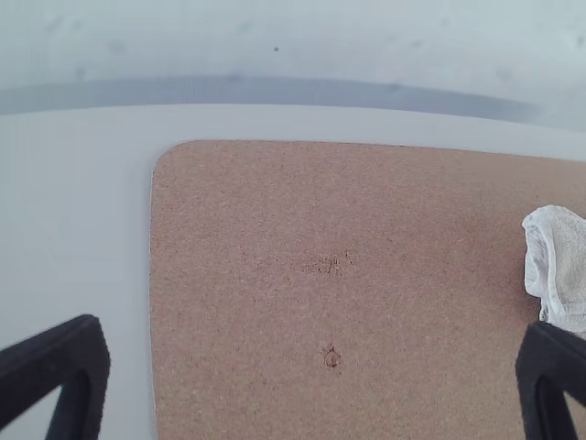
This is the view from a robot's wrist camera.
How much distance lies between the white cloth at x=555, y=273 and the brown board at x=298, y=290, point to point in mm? About 204 mm, straight-line.
